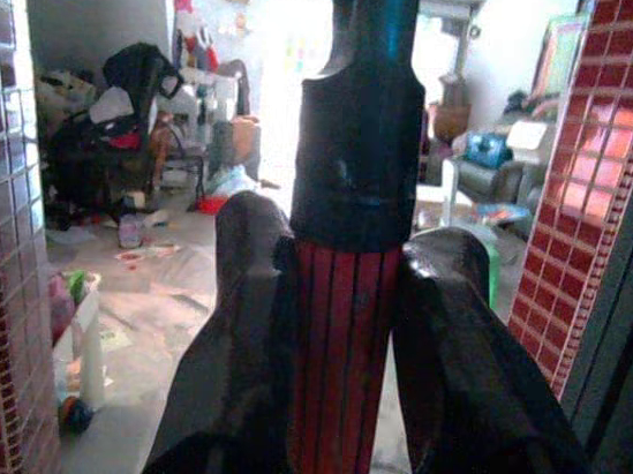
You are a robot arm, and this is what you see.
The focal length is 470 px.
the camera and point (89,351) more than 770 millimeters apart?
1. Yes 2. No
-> 1
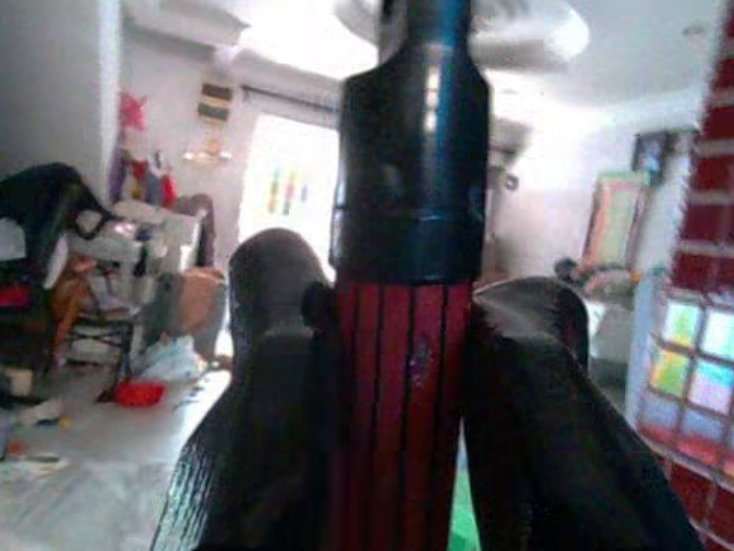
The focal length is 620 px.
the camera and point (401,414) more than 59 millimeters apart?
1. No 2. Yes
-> 2
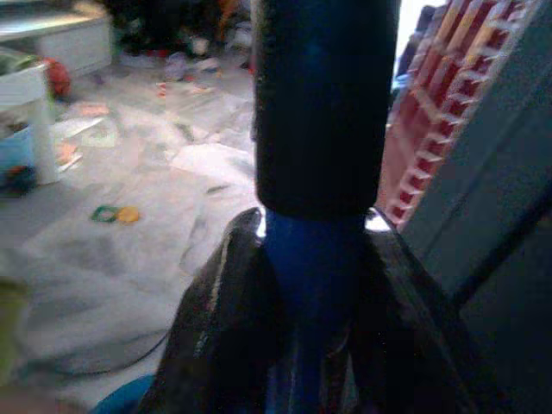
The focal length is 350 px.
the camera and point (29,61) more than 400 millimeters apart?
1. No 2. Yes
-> 2
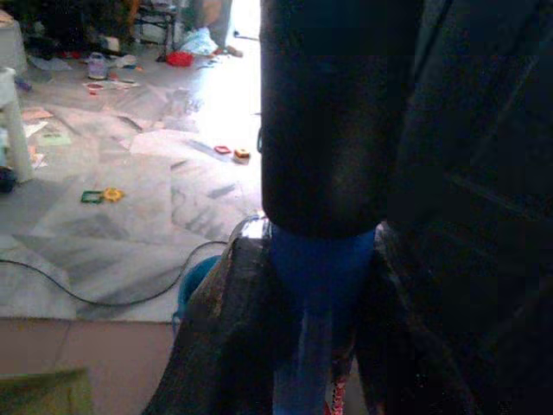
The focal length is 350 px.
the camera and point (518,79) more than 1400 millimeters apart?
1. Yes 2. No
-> 2
